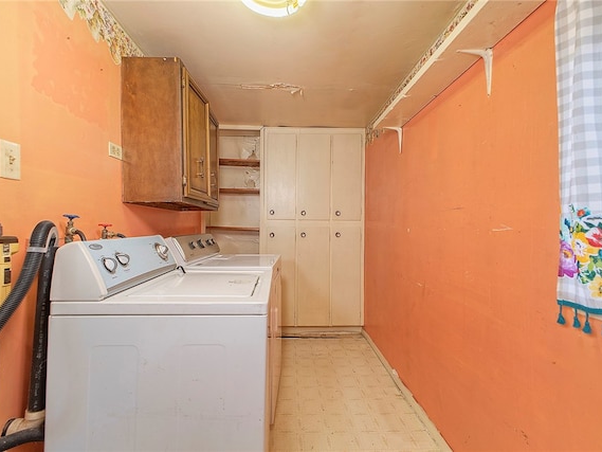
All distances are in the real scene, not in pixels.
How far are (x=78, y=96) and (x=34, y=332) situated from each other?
0.93 metres

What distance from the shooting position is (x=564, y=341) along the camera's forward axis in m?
0.89

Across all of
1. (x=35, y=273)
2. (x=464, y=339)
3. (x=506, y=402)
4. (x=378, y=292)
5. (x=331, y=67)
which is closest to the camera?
(x=35, y=273)

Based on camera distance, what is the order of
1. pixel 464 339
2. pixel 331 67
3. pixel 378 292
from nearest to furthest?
pixel 464 339 < pixel 331 67 < pixel 378 292

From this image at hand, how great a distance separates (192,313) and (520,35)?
4.88 feet

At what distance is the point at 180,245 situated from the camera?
5.79 ft

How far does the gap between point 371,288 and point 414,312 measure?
985 mm

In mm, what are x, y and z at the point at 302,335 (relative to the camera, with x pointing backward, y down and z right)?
(-3164, 1175, 9)

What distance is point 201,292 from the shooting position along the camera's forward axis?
1040 millimetres

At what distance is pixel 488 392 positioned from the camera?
1227mm

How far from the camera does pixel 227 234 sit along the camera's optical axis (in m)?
3.42

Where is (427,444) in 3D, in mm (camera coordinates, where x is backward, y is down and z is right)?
(-1623, 1191, 692)

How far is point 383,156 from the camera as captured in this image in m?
2.56

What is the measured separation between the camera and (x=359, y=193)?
318cm

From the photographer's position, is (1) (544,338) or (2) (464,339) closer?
(1) (544,338)

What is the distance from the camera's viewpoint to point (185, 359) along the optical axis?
3.01ft

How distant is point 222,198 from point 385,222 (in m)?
1.89

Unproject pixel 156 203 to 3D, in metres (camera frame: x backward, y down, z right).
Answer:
(-1.74, -0.13, -0.87)

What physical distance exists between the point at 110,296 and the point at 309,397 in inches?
61.8

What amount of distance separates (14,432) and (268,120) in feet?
8.93

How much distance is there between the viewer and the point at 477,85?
131 cm

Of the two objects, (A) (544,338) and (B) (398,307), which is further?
(B) (398,307)

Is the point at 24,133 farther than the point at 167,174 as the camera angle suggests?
No
